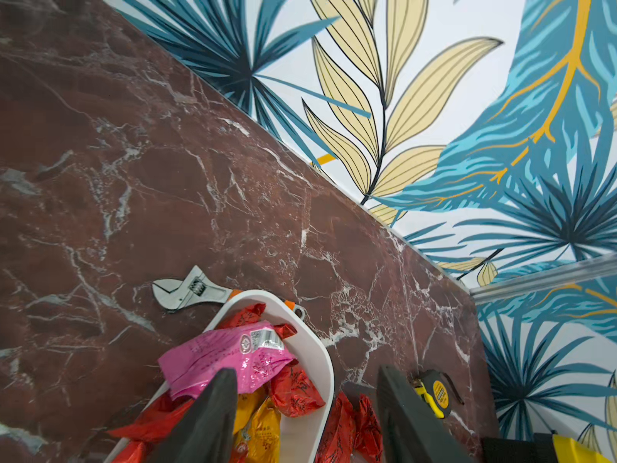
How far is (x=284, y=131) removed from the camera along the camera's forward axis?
0.527 metres

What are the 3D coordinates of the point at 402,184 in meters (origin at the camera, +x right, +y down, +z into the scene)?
(0.210, -0.099, 0.584)

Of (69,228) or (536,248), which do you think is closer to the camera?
(69,228)

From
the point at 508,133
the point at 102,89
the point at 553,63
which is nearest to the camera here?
the point at 102,89

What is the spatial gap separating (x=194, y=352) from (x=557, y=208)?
749 mm

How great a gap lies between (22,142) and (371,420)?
0.518 m

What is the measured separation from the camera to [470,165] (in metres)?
0.527

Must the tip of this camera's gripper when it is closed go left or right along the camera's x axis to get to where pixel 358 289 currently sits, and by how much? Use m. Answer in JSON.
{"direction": "right", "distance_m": 0.097}

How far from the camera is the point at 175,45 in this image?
1.422 ft

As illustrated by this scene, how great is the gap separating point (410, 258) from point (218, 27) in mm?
600

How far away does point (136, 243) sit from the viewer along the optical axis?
29.2 cm

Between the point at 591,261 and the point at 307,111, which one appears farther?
the point at 591,261

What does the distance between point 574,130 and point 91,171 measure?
28.66 inches

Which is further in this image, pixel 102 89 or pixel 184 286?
pixel 102 89

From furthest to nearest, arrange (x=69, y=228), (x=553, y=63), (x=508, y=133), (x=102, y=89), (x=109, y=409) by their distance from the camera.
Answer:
(x=508, y=133), (x=553, y=63), (x=102, y=89), (x=69, y=228), (x=109, y=409)

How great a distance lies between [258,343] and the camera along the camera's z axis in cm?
24.4

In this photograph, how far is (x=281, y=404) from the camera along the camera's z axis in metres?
0.258

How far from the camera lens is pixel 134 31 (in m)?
0.398

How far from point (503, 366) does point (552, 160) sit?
54.1 cm

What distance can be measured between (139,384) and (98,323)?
68 millimetres

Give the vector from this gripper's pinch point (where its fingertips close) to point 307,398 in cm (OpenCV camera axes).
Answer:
(-0.1, 12.3, 19.2)

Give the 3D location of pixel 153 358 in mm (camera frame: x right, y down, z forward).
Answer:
(-159, 122, 264)

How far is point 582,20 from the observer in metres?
0.344

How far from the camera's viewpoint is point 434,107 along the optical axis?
1.485ft

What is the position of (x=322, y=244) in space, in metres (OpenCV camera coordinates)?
(0.027, 0.022, 0.482)

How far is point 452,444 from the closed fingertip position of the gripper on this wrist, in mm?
49

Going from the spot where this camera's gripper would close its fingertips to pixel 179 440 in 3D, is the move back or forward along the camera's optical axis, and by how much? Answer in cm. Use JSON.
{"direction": "back", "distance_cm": 3.3}
